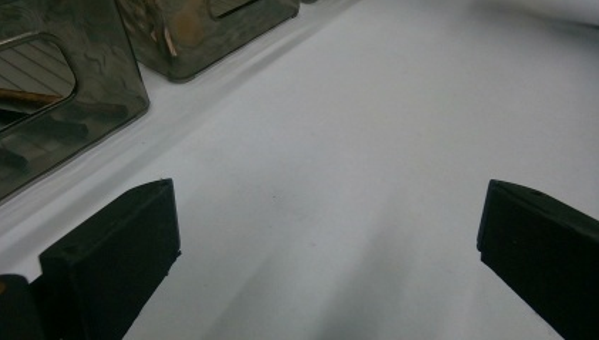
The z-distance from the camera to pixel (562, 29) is thirty-two centimetres.
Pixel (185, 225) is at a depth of fourteen centimetres.
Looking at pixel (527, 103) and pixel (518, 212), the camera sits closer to pixel (518, 212).
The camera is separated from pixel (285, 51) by twenty-four centimetres.
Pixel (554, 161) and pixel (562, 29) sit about twenty-two centimetres from each other.
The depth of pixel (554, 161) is twenty centimetres.
